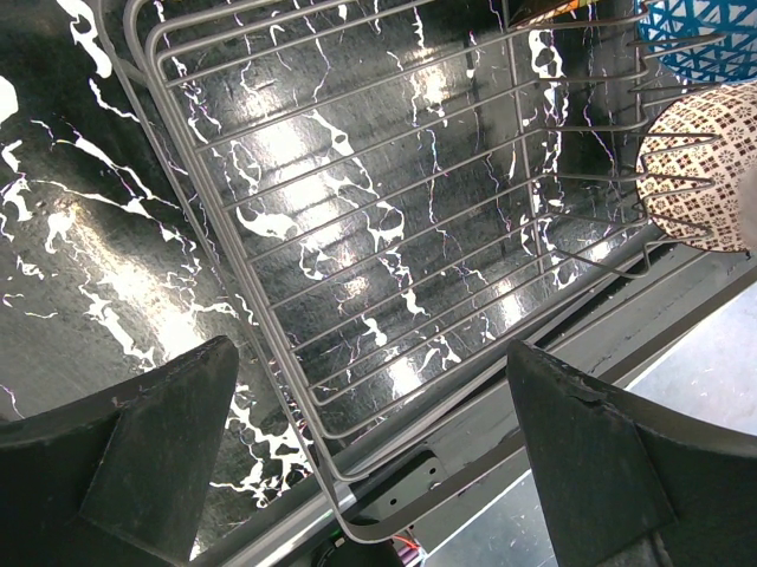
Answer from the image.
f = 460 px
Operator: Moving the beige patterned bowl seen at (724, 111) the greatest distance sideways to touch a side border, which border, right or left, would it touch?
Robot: left
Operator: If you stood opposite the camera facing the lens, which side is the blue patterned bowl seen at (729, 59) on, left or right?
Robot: left
